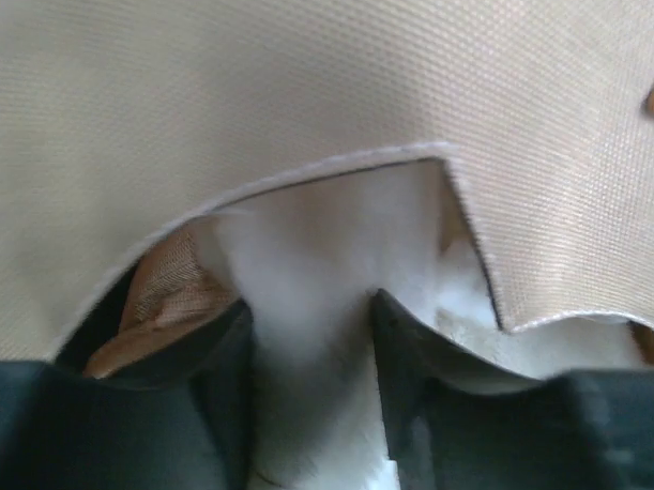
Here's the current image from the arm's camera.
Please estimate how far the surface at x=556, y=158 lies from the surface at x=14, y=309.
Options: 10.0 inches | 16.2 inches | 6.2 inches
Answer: 6.2 inches
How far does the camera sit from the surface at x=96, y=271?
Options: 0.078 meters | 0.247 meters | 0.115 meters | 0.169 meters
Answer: 0.115 meters
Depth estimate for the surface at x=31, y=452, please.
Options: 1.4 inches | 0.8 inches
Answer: 1.4 inches
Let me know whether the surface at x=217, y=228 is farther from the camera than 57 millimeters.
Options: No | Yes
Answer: Yes
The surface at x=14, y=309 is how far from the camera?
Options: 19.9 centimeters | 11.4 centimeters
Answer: 11.4 centimeters
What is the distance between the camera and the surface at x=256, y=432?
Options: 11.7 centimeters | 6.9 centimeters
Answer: 11.7 centimeters
